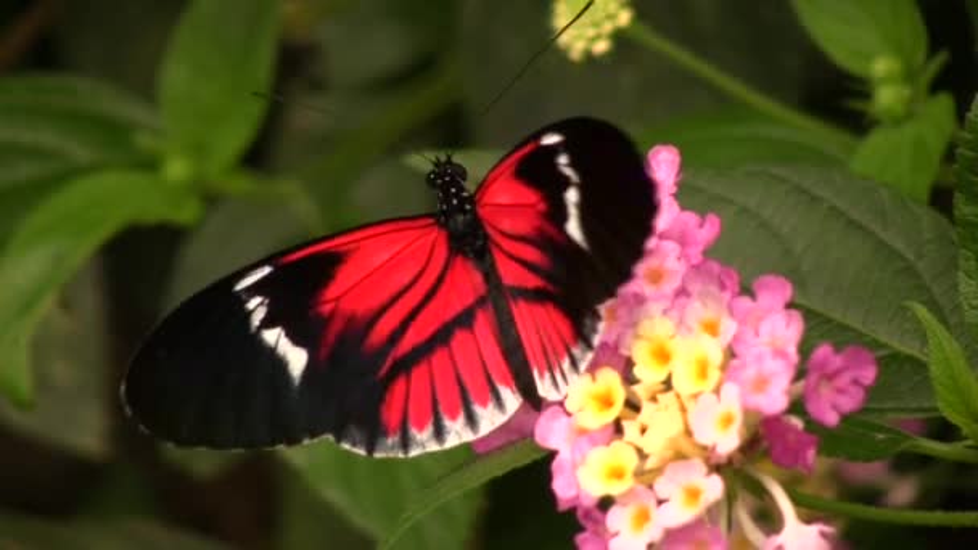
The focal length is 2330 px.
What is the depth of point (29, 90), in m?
0.385
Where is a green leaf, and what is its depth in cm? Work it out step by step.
Position in the image: (840, 261)
Edges: (686, 171), (933, 402)
Size in pixels = √((933 - 686)² + (402 - 171)²) = 338 px
Real size ≈ 3.9 cm
Distance from the camera = focal length · real size / size in pixels = 2330 · 3.9 / 338 = 26.9 cm
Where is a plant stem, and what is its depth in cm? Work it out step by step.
Position in the image: (732, 84)
Edges: (626, 28), (850, 147)
Size in pixels = √((850 - 626)² + (147 - 28)²) = 254 px
Real size ≈ 3.3 cm
Distance from the camera = focal length · real size / size in pixels = 2330 · 3.3 / 254 = 30.3 cm
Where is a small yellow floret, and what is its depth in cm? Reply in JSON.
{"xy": [608, 470], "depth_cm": 24.1}
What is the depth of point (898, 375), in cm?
26.4
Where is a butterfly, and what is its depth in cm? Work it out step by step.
Position in the image: (410, 311)
Edges: (140, 422), (652, 205)
Size in pixels = √((652 - 140)² + (422 - 205)²) = 556 px
Real size ≈ 6.3 cm
Distance from the camera = focal length · real size / size in pixels = 2330 · 6.3 / 556 = 26.4 cm
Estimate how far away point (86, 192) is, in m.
0.349
